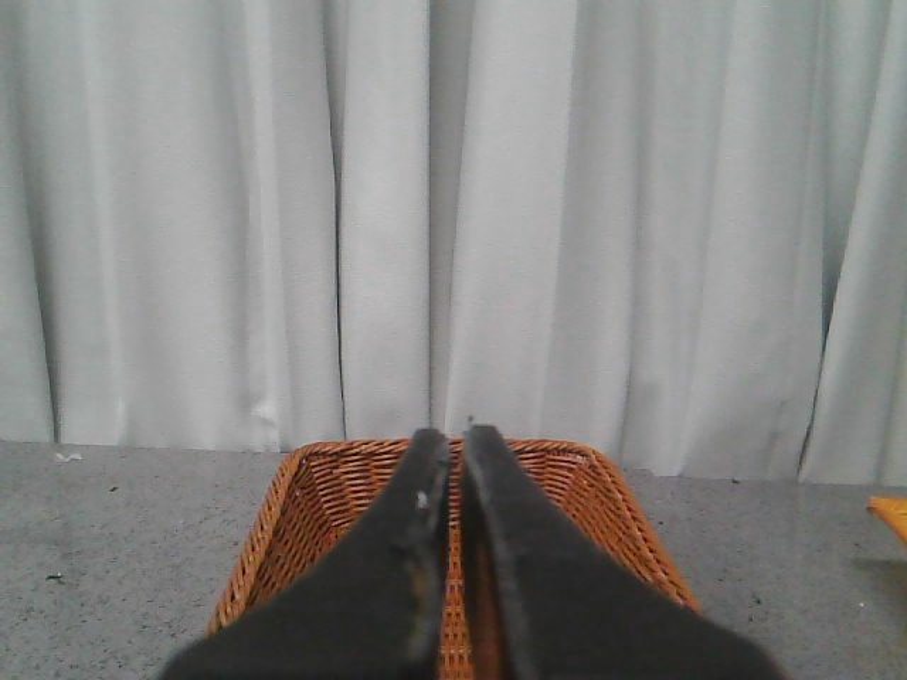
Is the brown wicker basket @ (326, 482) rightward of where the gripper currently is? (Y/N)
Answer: N
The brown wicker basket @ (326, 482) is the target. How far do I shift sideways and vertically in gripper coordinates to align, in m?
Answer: 0.09m left; 0.23m down
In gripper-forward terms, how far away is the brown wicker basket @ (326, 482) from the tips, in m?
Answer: 0.35m
